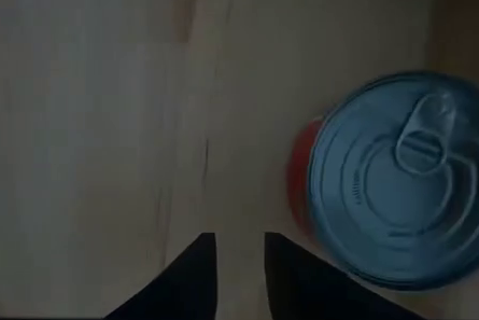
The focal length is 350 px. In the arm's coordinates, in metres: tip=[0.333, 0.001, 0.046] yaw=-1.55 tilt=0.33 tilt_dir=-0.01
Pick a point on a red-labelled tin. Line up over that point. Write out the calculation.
Red-labelled tin: at (410, 176)
Where the gripper would land: (228, 223)
Gap right in the image ≈ 0.069 m
Gap up in the image ≈ 0.022 m
Image right, in the arm's axes = (cos(yaw), sin(yaw)) = (cos(-1.55), sin(-1.55)) = (0.021, -1.000)
Image up, in the arm's axes = (-sin(yaw), cos(yaw)) = (1.000, 0.021)
Move = gap right × image right + gap up × image up = 0.069 × (0.021, -1.000) + 0.022 × (1.000, 0.021) = (0.023, -0.069) m
New position = tip + move = (0.333, 0.001) + (0.023, -0.069) = (0.356, -0.068) m
Distance to move = √(0.023² + (-0.069)²) = 0.073 m
Already lined up (within 0.02 m)? 0.073 ≥ 0.02, so no
